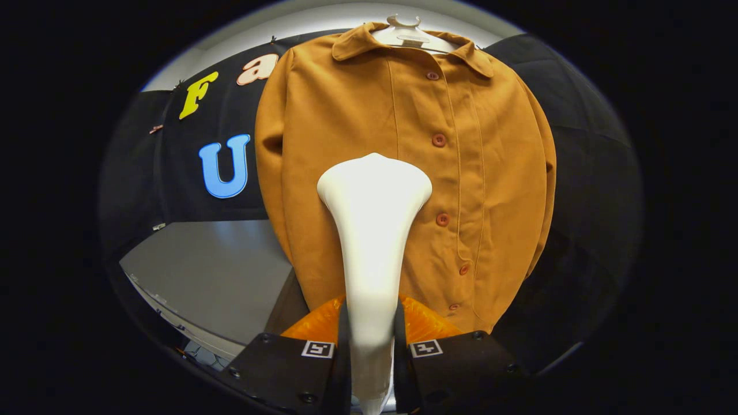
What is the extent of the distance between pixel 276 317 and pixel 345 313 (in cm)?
8.9

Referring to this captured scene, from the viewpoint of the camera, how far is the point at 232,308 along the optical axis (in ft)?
0.41

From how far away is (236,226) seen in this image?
1.086 ft

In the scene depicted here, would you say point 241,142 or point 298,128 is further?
point 241,142

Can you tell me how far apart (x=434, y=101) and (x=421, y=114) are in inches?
1.02

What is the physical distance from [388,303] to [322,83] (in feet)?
0.84

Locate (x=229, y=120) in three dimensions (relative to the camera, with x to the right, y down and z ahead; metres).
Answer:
(-0.657, -0.497, 0.560)

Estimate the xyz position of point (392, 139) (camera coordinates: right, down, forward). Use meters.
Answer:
(0.020, -0.089, 0.181)

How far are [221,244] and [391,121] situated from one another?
1.122 ft

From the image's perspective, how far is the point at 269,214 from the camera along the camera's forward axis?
7.64 inches

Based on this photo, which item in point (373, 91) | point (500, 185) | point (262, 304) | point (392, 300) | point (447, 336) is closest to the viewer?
point (447, 336)

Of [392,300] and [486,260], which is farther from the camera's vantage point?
[486,260]

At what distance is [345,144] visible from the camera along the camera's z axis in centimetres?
18.2

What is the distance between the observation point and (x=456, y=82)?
153 mm

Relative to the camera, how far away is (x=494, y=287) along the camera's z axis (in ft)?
0.75

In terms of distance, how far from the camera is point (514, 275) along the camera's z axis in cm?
22.4

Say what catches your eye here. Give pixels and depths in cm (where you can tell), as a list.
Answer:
- white garment steamer [372, 231]
- brown button-up shirt [358, 116]: 17.3 cm

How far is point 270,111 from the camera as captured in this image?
164 mm
